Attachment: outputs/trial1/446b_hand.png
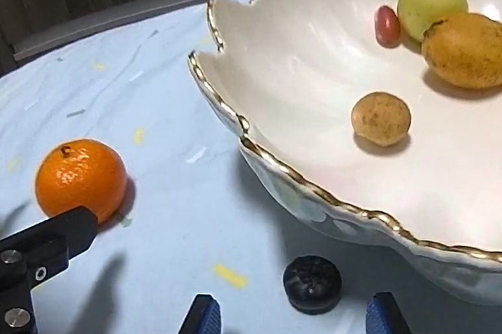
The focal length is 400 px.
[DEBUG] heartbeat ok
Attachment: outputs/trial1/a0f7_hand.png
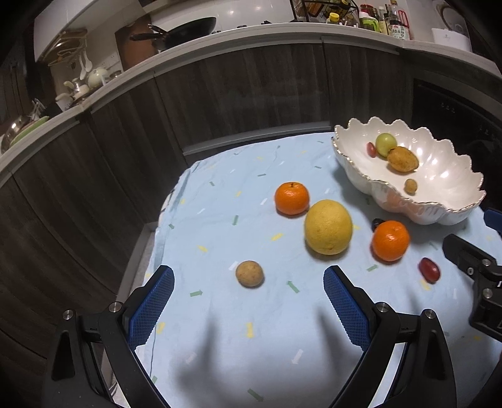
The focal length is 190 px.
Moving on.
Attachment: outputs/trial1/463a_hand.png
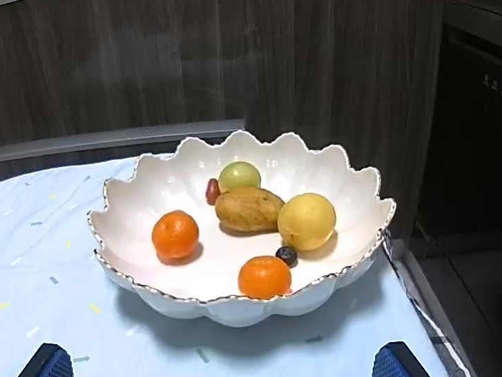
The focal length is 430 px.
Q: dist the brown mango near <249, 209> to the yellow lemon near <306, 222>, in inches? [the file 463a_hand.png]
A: roughly 2.7 inches
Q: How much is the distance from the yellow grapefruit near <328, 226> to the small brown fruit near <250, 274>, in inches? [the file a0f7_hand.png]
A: roughly 3.5 inches
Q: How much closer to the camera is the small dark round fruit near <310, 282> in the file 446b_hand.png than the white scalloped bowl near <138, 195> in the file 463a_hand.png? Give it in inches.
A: 12.8 inches
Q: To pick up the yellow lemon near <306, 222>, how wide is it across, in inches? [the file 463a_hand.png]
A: roughly 2.2 inches
